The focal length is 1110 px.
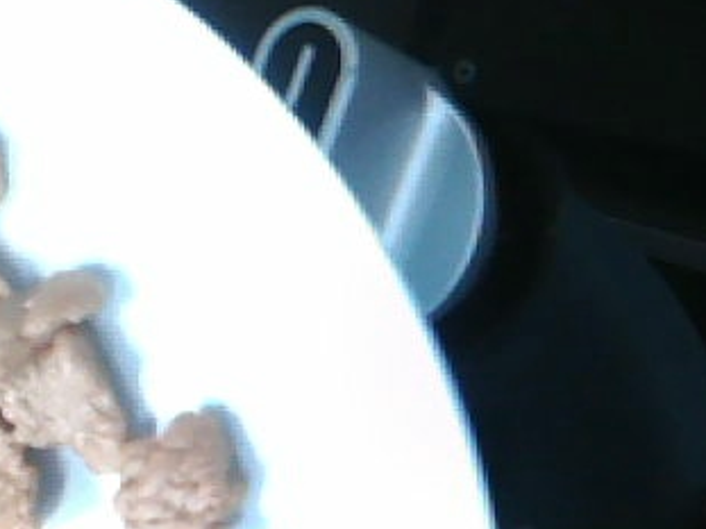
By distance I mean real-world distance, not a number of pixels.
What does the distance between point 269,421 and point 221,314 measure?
1.5cm

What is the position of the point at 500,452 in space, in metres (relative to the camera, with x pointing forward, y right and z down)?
(0.171, 0.023, 0.029)

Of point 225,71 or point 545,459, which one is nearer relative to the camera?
point 225,71

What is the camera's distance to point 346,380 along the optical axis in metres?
0.131

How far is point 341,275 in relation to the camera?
12.8 cm

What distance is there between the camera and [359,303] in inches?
4.95

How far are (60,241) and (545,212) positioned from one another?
0.232ft

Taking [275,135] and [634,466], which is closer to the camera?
[275,135]

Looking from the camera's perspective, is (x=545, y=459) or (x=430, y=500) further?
(x=545, y=459)

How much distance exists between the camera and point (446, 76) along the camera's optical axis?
18.4 centimetres

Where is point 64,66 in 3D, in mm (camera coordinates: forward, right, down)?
(147, -35, -24)

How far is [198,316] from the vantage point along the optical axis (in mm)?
146

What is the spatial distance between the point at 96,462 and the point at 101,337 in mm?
17

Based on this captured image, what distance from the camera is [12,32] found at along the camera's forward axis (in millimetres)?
150

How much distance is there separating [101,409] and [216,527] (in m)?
0.023

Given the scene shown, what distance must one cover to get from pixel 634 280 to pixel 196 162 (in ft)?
0.218

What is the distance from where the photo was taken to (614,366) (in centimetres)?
16.3

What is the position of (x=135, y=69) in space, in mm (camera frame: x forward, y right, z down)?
(140, -26, -23)

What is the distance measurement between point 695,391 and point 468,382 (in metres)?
0.036

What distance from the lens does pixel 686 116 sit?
163mm

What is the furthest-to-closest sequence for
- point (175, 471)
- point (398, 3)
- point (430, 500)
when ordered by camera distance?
point (398, 3) → point (175, 471) → point (430, 500)

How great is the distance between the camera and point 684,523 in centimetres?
15.4

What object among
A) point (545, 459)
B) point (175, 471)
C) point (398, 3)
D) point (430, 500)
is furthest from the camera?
point (398, 3)
